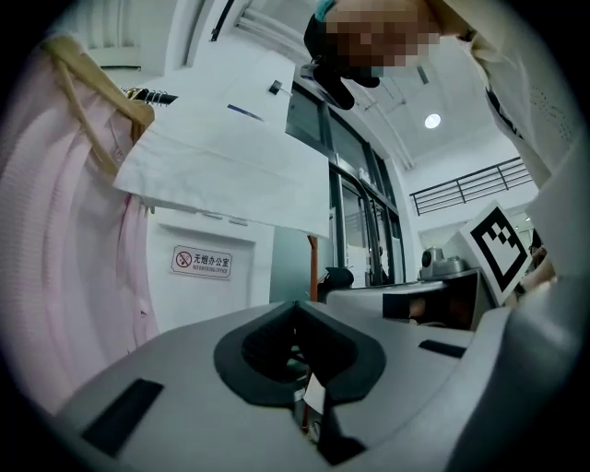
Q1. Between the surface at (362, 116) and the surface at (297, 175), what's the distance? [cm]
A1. Best guess: 410 cm.

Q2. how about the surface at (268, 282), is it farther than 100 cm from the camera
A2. no

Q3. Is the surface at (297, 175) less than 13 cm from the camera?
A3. no

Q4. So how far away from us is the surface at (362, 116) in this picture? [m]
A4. Somewhere near 2.74 m.

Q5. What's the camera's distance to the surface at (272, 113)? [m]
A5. The camera is 0.89 m from the surface at (272, 113).

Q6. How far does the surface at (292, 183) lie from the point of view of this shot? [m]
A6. Estimated at 0.30 m.

